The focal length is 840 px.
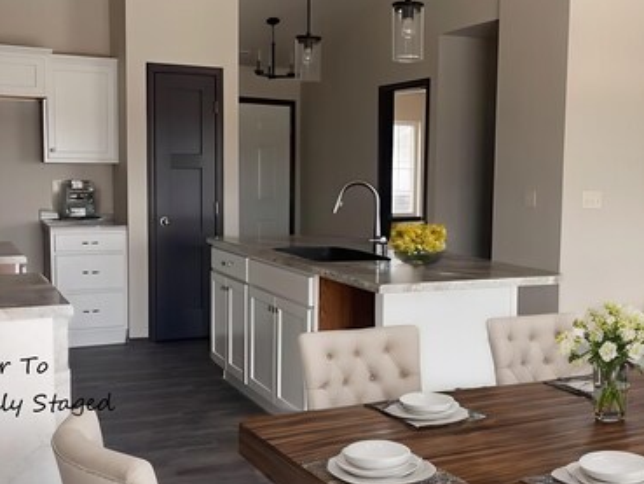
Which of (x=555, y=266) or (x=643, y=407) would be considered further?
(x=555, y=266)

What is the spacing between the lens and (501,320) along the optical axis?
9.16 feet

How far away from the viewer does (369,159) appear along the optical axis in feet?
27.0

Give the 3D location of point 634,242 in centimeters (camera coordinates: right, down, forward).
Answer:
(222, 0, 581)

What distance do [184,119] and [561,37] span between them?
2.97 metres

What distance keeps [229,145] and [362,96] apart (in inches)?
76.6

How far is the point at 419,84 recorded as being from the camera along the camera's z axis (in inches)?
290

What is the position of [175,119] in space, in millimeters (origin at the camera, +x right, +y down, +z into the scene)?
(-1145, -962, 6696)

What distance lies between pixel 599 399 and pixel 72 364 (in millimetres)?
4676

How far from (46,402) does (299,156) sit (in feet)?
23.3

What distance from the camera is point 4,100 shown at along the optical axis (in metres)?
6.92

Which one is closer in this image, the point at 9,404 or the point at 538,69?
the point at 9,404

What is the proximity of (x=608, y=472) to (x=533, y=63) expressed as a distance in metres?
4.71

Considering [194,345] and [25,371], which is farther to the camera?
[194,345]

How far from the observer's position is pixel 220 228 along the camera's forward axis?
693 cm

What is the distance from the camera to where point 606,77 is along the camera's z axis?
5.61 metres

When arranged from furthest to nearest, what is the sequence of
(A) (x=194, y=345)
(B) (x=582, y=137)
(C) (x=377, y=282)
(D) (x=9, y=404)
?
(A) (x=194, y=345), (B) (x=582, y=137), (C) (x=377, y=282), (D) (x=9, y=404)

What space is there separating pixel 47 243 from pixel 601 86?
4.34m

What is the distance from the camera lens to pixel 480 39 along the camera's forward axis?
719 cm

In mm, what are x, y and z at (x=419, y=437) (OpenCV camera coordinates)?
(232, 462, 1967)

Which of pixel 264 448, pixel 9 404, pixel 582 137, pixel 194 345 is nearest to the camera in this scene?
pixel 264 448

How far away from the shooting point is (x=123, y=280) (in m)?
6.69

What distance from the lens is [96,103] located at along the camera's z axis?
6.83 meters
